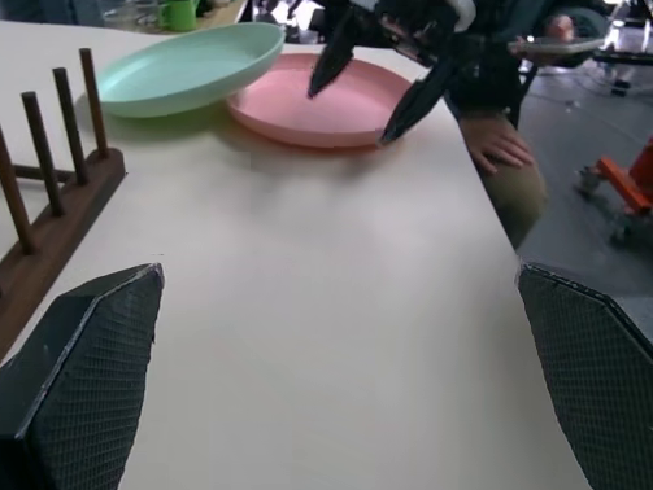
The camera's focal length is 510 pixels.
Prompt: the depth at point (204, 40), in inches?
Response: Around 22.2 in.

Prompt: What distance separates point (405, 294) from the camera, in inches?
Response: Around 12.0 in.

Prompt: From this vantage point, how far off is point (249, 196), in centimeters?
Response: Around 37.1 cm.

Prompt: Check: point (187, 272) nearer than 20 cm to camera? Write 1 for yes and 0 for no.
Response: 0

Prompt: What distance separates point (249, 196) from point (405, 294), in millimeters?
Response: Around 138 mm.

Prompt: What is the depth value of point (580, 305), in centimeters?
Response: Around 8.4 cm.

